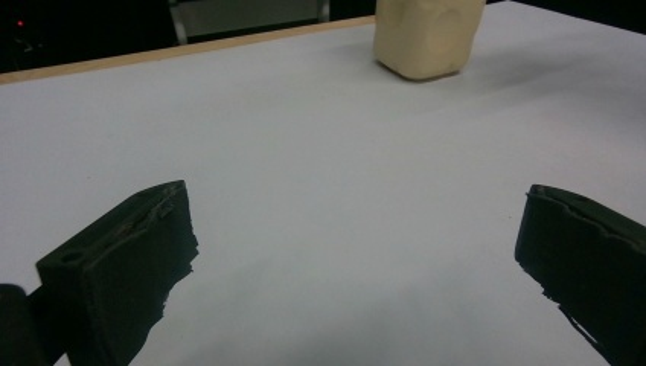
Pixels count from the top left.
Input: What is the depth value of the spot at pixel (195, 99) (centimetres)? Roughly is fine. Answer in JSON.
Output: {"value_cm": 31}
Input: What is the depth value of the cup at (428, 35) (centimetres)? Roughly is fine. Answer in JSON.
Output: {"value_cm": 30}
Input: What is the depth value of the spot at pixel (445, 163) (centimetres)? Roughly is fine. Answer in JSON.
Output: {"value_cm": 24}
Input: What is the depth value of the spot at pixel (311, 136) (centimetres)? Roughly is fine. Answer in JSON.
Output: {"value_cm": 26}
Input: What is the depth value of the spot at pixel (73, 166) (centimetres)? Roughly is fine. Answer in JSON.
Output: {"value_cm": 23}
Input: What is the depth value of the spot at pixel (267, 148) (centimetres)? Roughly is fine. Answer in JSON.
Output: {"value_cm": 25}
